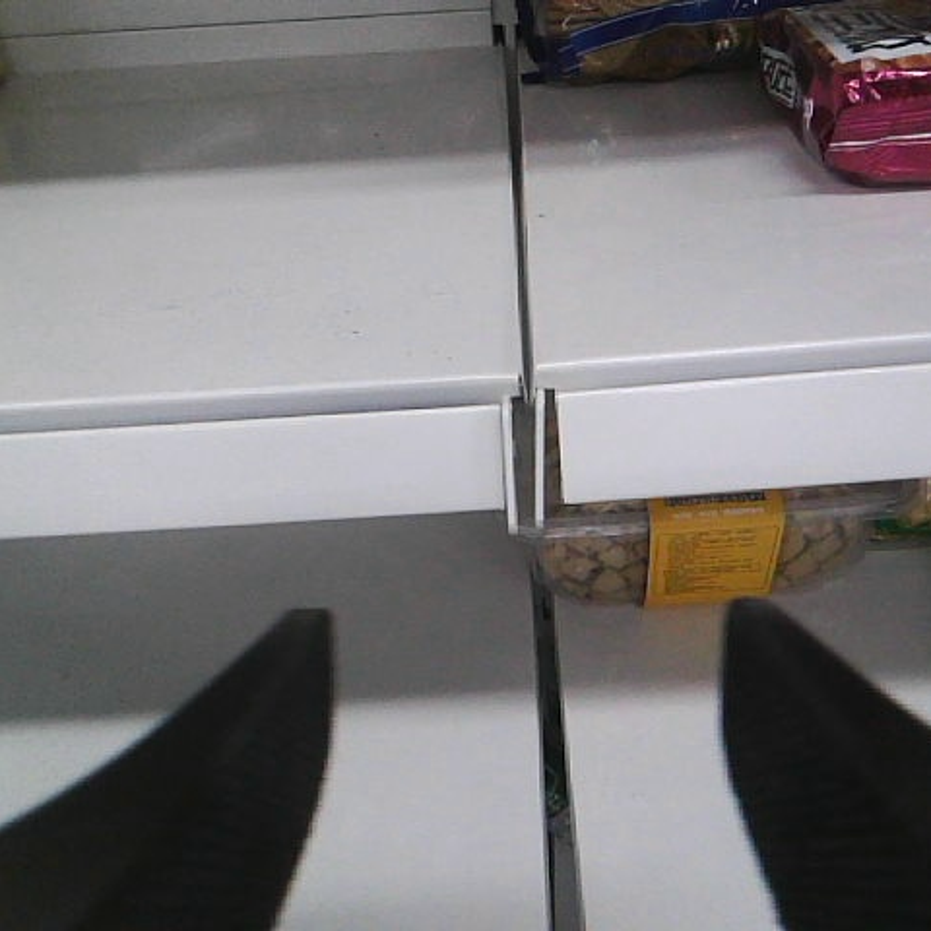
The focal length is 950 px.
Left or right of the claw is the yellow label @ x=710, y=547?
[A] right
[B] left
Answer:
A
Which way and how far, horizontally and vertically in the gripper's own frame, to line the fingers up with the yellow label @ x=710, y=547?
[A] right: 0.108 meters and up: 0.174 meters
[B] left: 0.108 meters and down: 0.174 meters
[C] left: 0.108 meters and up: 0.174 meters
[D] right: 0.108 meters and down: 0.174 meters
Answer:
D
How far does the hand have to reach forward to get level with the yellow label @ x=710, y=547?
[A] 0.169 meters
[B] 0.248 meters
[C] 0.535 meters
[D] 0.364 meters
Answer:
D
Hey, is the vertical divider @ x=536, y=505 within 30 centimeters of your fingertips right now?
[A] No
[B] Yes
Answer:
B
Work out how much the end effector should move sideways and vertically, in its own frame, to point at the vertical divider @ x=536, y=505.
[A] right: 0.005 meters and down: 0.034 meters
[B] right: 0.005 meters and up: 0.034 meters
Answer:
A
